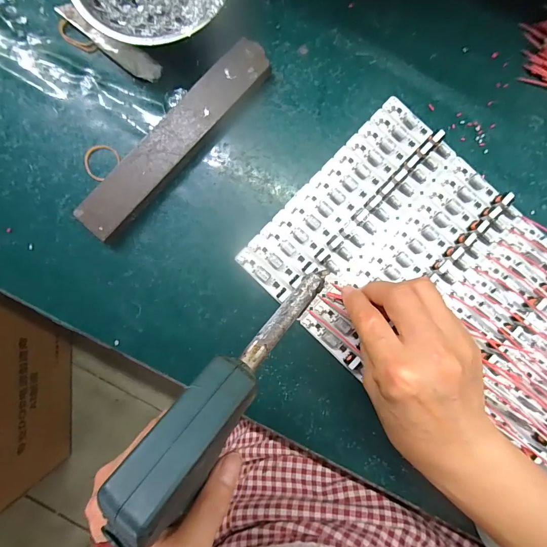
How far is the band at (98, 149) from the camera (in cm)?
28.4
